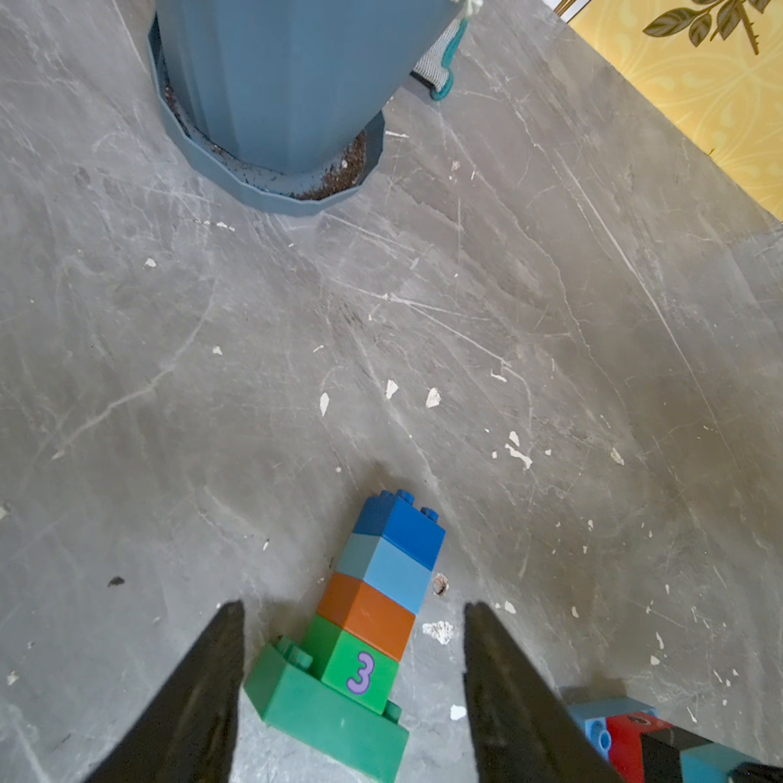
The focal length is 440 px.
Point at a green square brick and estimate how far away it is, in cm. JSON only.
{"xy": [355, 670], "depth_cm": 17.6}
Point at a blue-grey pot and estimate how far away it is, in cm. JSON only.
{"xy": [281, 72], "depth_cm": 17.1}
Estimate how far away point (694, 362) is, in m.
0.401
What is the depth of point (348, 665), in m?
0.175
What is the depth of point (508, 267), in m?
0.318
